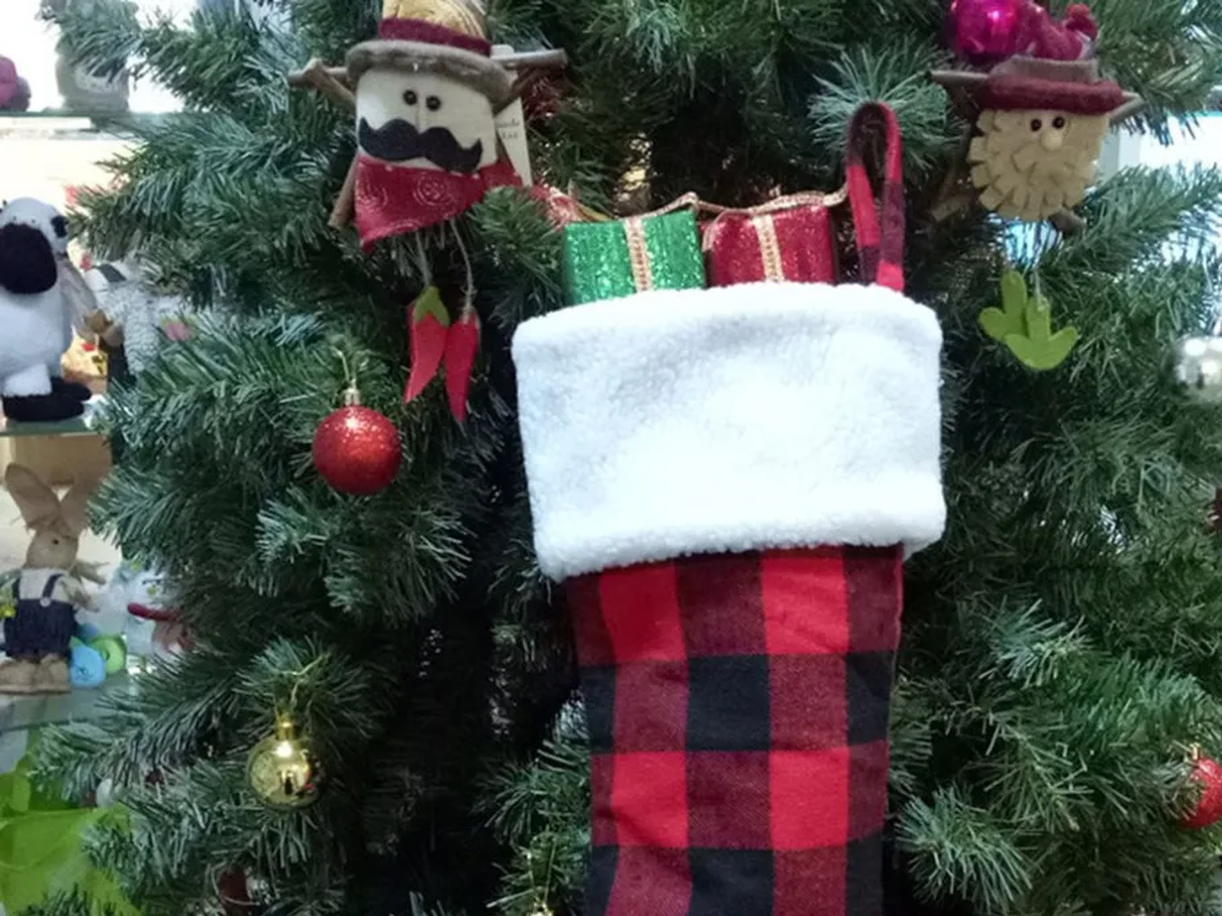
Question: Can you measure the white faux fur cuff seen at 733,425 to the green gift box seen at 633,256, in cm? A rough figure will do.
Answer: 9 centimetres

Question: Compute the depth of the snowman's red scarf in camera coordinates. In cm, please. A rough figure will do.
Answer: 92 centimetres

